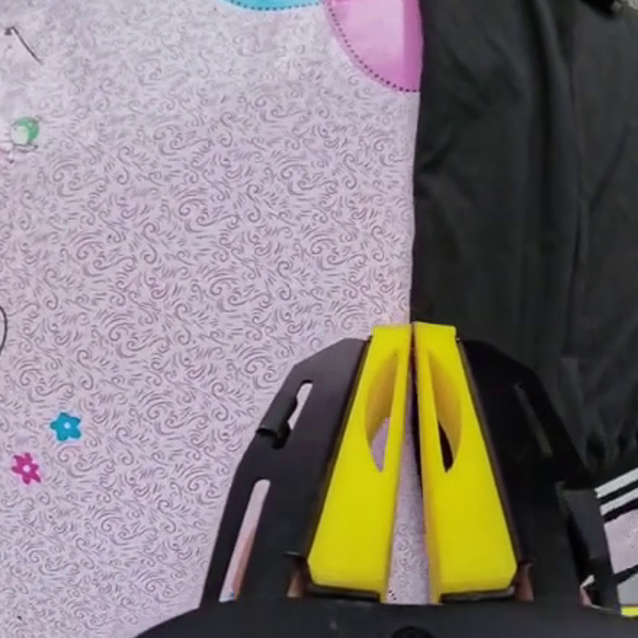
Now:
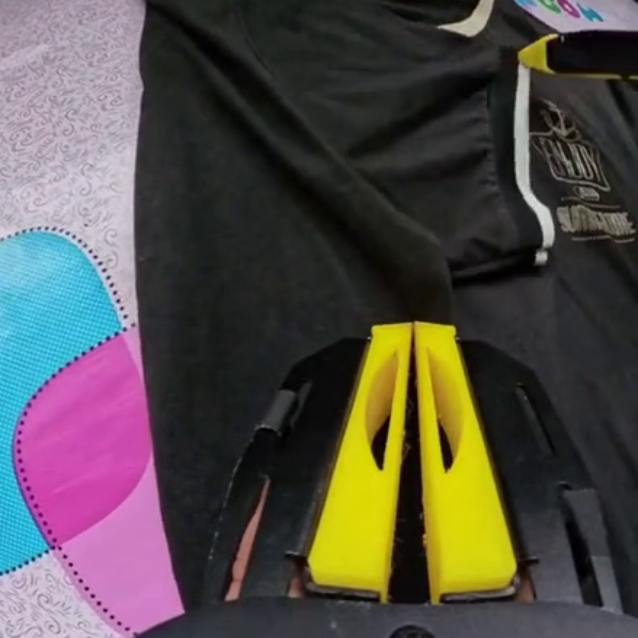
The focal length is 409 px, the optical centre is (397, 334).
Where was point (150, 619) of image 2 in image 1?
[380, 52]
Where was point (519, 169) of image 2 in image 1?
out of view
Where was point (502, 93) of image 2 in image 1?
out of view
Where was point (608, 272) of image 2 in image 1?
out of view
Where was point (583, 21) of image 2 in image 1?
out of view
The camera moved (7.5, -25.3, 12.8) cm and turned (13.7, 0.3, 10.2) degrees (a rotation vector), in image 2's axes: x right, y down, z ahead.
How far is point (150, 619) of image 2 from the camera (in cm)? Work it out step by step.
Match in image 1: (380, 52)
Lens distortion: too large to triangulate
Estimated depth ≈ 14.1 cm
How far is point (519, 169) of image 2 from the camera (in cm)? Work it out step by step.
Match in image 1: out of view, so can't triangulate
Estimated depth ≈ 27.7 cm
